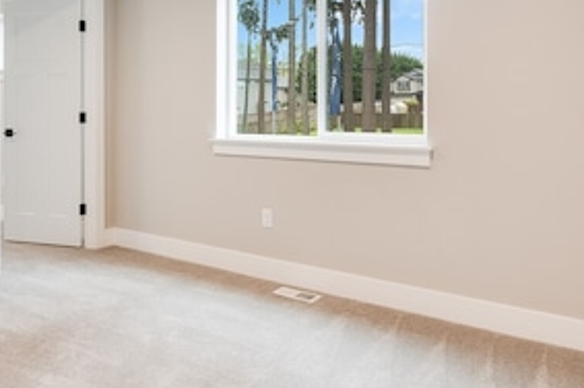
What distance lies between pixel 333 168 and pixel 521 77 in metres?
1.15

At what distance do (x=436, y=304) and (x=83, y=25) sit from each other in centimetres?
319

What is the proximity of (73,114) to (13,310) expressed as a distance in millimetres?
1775

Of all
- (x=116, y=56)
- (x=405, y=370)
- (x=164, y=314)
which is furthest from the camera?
(x=116, y=56)

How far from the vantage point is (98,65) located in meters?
4.29

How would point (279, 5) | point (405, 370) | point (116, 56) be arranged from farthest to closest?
point (116, 56) → point (279, 5) → point (405, 370)

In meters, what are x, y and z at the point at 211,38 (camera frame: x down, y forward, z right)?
(-1.09, 3.87, -0.57)

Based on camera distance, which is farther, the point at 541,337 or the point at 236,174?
the point at 236,174

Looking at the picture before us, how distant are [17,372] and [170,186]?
6.61ft

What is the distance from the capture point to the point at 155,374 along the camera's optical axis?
2433 mm

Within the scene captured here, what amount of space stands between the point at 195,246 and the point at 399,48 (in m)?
1.98

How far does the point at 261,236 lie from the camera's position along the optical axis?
3820 mm

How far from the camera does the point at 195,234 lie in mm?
4156

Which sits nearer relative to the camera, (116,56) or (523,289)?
(523,289)

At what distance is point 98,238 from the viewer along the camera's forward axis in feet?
14.7

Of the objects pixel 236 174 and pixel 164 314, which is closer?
pixel 164 314

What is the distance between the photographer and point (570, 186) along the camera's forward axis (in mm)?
2722

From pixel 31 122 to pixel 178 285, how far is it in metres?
2.07

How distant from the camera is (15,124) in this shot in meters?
4.64

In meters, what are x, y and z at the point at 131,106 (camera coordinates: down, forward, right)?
(-0.70, 4.43, -1.28)

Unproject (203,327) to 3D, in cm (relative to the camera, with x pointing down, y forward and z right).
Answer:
(65, 295, -45)

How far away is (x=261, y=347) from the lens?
273cm

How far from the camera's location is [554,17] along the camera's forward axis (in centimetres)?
266
